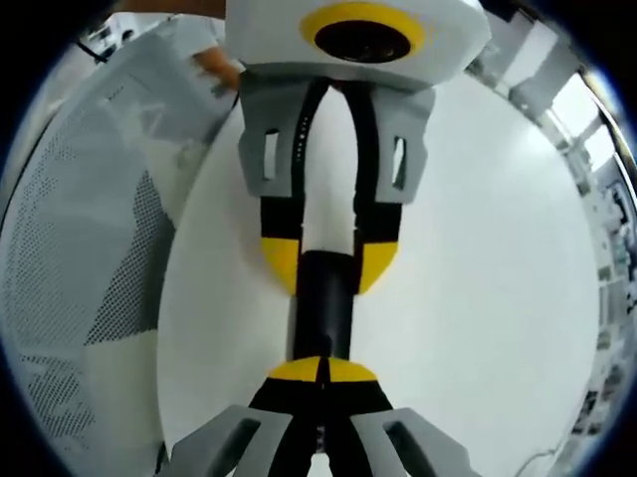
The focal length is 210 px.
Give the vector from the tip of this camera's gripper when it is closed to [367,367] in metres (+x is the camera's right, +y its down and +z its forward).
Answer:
(0.023, 0.027, 0.009)

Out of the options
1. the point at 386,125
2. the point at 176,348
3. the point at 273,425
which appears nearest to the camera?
the point at 273,425

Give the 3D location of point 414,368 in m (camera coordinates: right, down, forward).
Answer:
(0.075, 0.090, 0.138)

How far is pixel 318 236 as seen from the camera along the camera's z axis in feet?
0.52

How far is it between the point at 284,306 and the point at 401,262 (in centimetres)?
9.6

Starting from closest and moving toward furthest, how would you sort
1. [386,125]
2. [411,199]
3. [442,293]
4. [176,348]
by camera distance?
[386,125] < [411,199] < [176,348] < [442,293]

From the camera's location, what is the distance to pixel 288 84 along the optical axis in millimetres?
67

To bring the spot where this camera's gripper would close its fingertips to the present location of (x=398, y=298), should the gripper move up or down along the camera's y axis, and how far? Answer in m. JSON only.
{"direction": "up", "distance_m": 0.022}

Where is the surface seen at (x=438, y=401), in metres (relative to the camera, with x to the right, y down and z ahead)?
(0.103, 0.129, 0.129)

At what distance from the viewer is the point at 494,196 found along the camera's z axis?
192 millimetres

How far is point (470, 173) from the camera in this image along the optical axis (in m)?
0.20

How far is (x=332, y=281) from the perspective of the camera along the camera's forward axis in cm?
13.6

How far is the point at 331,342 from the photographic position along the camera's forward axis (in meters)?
0.13

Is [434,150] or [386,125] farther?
[434,150]

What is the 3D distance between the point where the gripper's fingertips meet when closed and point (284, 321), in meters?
0.04

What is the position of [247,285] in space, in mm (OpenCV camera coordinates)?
(-53, 23, 146)

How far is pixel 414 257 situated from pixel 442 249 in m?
0.03

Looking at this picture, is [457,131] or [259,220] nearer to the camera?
[259,220]

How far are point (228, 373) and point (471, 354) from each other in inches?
8.19

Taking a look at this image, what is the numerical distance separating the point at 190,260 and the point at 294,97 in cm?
14.0

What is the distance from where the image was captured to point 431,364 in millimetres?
139

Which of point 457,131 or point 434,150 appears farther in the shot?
point 457,131

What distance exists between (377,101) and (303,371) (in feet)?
0.41

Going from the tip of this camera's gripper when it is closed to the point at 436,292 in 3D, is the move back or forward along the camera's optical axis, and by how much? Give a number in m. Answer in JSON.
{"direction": "forward", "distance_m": 0.027}

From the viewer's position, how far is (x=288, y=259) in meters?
0.12

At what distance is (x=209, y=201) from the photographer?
0.16 m

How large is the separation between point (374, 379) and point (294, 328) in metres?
0.08
